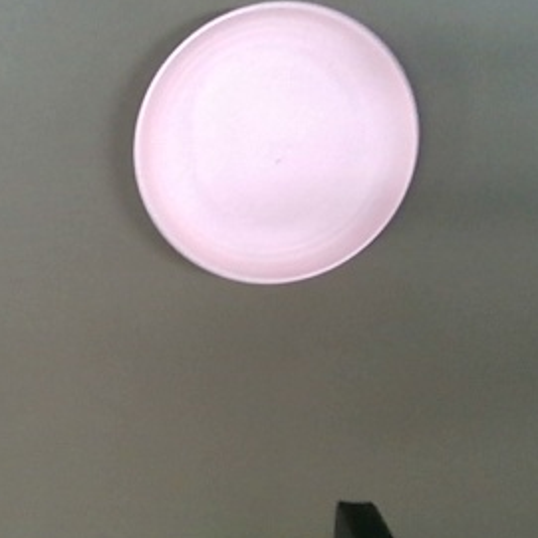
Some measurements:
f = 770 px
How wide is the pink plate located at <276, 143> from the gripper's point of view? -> Something like 199 millimetres.
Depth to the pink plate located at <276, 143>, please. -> The camera is 556 millimetres from the pink plate located at <276, 143>.
